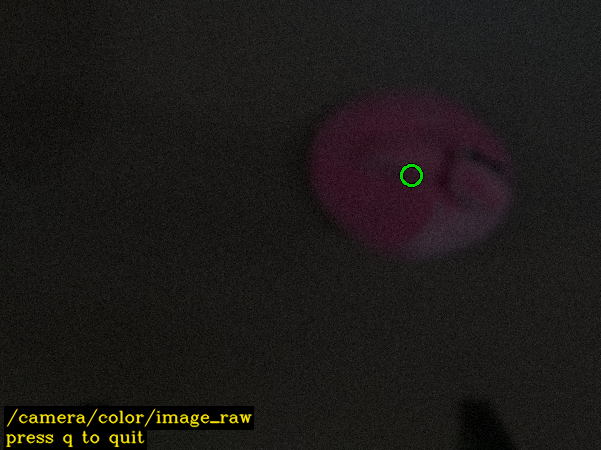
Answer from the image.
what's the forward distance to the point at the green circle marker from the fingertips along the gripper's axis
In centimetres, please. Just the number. 27.5
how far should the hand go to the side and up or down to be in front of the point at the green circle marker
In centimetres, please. 7.7 right, then 4.5 up
